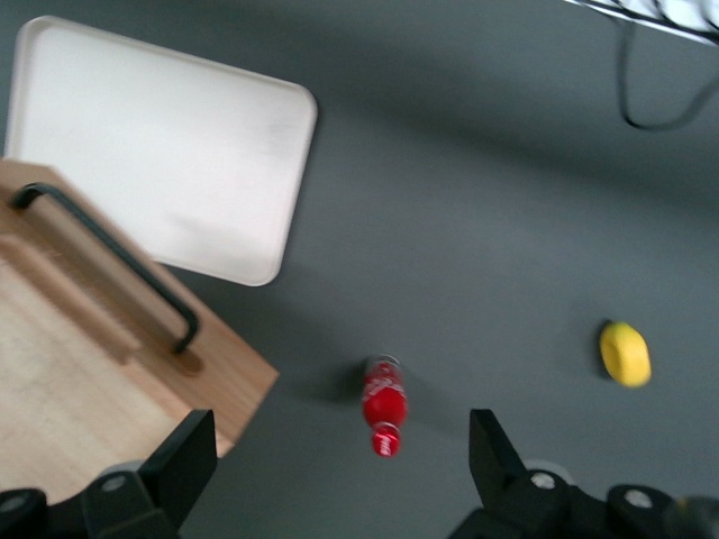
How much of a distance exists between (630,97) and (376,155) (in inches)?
13.08

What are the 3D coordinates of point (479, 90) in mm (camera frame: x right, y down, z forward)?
(146, -229, 549)

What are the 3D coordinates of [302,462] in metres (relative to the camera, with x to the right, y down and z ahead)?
(-0.092, 0.285, 0.638)

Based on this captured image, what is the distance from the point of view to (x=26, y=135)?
1.863 feet

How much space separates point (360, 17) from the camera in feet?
1.764

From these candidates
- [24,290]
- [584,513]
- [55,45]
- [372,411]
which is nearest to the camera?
[584,513]

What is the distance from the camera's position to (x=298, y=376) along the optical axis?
0.616 meters

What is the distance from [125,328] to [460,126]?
0.448m

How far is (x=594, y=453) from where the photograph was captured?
627mm

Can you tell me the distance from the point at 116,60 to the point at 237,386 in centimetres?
46.3

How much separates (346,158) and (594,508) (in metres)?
0.517

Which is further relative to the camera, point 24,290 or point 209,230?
point 209,230

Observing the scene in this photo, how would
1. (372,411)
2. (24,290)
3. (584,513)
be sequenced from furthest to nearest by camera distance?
(372,411) > (24,290) > (584,513)

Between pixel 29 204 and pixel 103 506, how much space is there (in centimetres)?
32.2

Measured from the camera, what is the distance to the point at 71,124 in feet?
1.853

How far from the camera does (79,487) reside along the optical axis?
13.10 inches

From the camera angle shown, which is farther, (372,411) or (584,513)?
(372,411)

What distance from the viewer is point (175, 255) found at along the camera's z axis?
1.935ft

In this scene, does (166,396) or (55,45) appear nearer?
(166,396)

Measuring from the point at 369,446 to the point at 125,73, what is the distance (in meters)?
0.607

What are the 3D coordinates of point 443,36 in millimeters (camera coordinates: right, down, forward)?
(98, -293, 540)

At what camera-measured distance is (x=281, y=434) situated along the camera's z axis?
63.1 cm

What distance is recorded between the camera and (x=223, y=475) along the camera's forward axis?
0.644m
